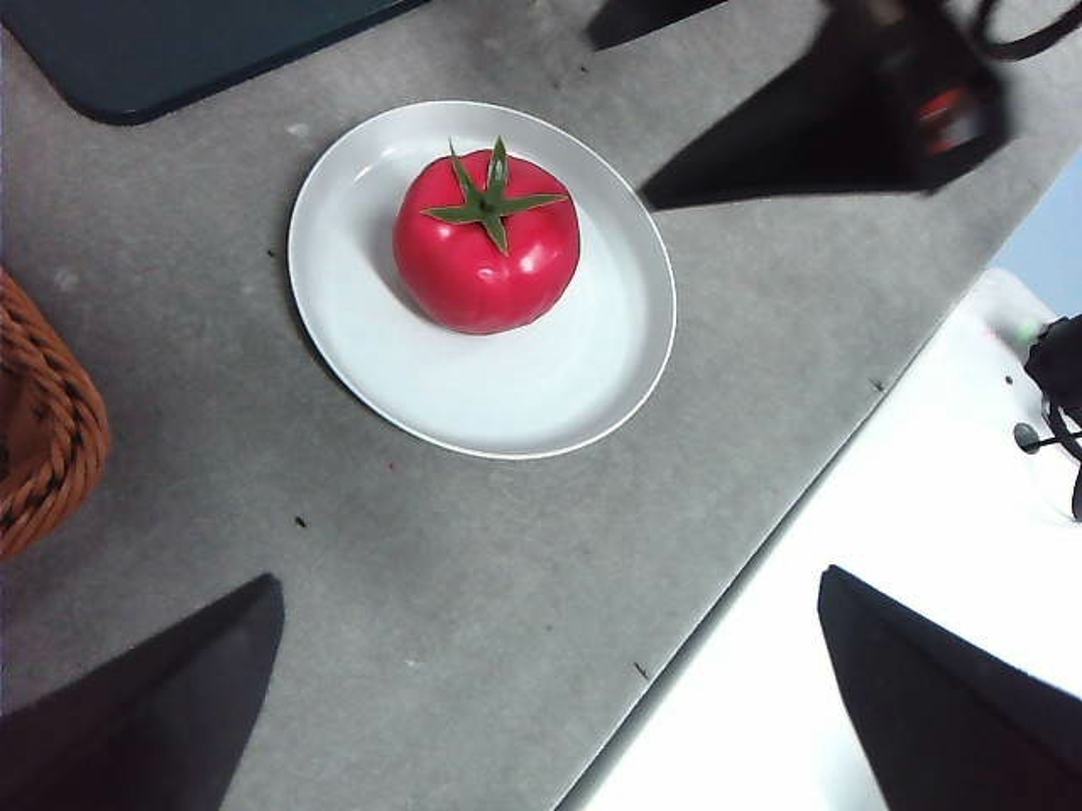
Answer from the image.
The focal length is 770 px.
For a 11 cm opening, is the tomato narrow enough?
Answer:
Yes.
